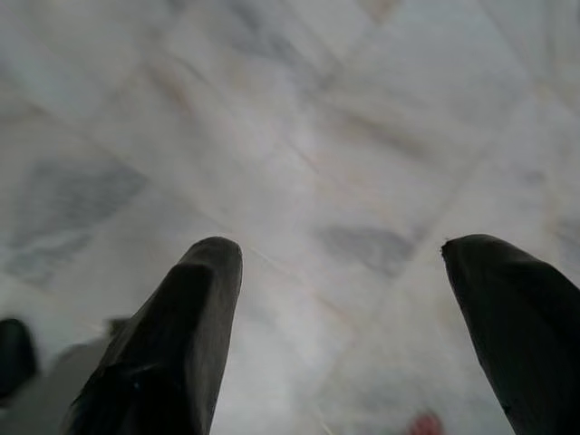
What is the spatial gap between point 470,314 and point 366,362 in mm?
619

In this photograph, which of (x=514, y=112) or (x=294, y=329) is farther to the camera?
(x=514, y=112)

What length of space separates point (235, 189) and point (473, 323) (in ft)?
1.841

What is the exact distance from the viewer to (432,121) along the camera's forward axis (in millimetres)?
785

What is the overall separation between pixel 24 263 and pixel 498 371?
2.182ft

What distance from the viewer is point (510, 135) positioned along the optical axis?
0.832 m

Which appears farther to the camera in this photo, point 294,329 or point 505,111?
point 505,111

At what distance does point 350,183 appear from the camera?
668 mm

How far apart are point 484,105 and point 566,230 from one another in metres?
0.342

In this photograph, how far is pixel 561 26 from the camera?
0.866m

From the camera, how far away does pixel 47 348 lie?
0.555 metres

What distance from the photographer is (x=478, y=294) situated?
0.084 metres

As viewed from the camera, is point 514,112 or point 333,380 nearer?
point 333,380

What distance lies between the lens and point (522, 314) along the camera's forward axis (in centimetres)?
6.8

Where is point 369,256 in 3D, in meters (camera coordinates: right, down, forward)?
(0.140, 0.084, 0.663)

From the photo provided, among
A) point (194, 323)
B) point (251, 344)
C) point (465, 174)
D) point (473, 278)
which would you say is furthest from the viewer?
point (465, 174)

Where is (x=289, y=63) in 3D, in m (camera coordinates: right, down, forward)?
(-0.005, -0.265, 0.658)

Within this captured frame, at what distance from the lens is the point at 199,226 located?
0.611 meters

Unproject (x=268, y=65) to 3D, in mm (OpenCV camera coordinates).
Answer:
(-42, -259, 650)

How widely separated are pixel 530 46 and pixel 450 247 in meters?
0.992

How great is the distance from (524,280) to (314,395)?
0.634 metres

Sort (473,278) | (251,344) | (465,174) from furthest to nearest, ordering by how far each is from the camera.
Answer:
(465,174) > (251,344) > (473,278)

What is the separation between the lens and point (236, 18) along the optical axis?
0.645 m
